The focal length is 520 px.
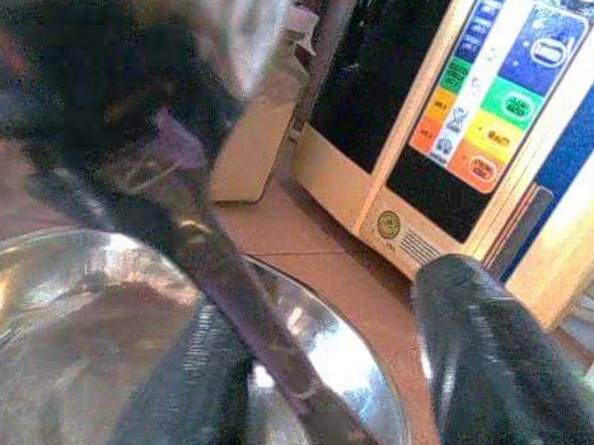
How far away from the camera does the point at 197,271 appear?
0.245 feet

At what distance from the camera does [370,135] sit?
354mm

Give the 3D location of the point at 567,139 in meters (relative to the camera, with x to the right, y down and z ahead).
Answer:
(0.138, -0.042, 0.258)

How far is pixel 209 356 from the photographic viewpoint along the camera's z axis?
71mm

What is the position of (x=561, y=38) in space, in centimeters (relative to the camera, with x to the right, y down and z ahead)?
(13.6, -9.4, 26.2)

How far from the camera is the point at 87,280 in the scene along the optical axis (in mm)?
221

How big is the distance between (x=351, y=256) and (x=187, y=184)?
311 millimetres

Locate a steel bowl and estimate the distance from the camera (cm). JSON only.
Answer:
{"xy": [15, 378], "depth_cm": 18.8}

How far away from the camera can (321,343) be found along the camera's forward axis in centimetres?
22.5

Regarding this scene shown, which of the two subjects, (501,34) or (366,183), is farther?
(366,183)

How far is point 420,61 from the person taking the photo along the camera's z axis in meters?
0.326

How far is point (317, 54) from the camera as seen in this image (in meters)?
0.390

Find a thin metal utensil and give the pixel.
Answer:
(298, 384)

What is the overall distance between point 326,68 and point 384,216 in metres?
0.131

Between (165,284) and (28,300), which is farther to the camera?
(165,284)

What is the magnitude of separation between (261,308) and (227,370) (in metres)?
0.014

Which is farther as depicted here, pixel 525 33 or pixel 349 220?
pixel 349 220

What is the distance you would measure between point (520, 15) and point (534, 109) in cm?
5.3

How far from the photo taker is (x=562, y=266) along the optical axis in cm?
27.9
